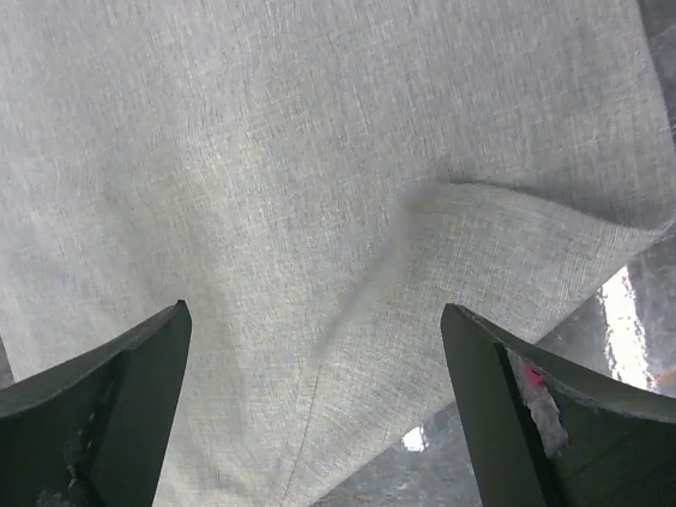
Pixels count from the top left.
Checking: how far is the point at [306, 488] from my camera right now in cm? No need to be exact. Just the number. 29
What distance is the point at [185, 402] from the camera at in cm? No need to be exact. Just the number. 32
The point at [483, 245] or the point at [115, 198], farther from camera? point at [115, 198]
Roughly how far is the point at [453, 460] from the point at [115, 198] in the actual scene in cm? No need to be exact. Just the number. 27
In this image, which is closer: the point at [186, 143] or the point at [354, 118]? point at [354, 118]
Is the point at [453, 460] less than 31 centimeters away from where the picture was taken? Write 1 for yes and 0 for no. 1
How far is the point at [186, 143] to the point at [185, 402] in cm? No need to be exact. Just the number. 18
